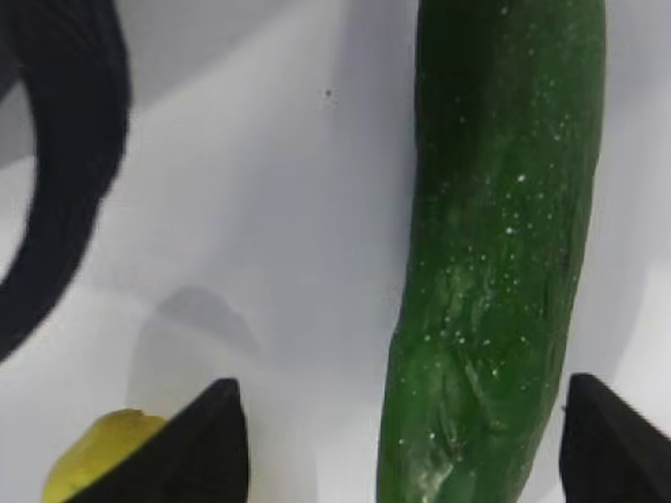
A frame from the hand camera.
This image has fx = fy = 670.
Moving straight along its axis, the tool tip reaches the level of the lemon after 5.6 centimeters.
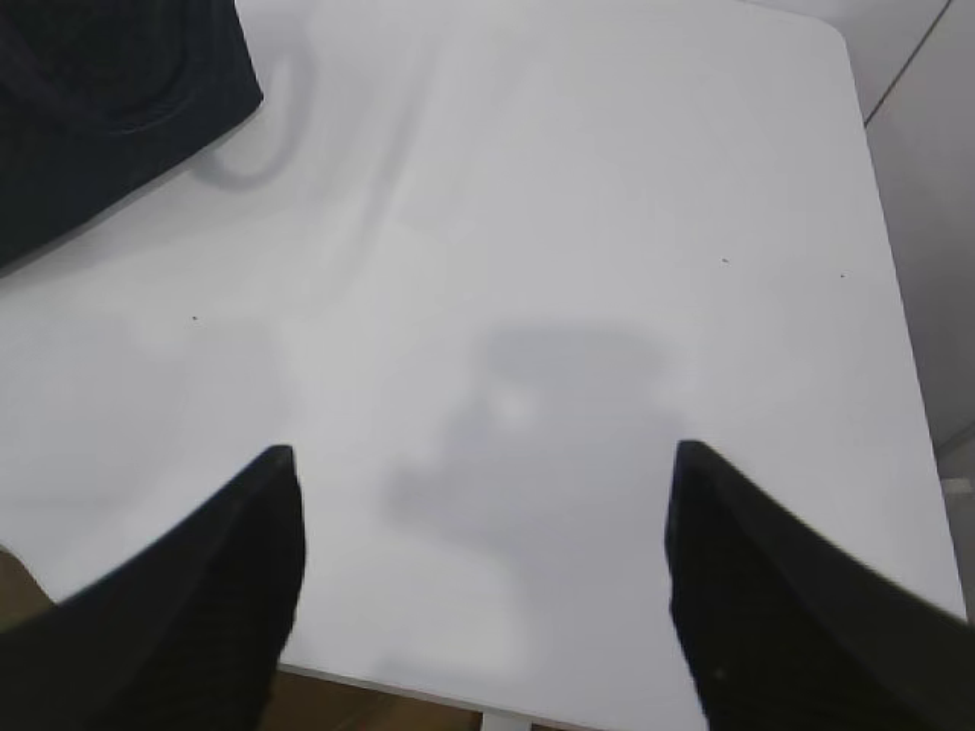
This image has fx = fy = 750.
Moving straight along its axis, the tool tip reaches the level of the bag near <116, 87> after 26.5 centimeters.
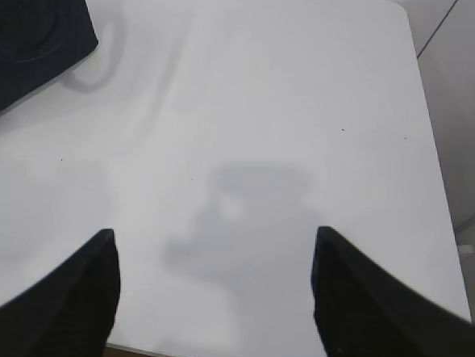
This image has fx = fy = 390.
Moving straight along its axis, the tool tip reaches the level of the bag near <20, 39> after 26.6 centimeters.
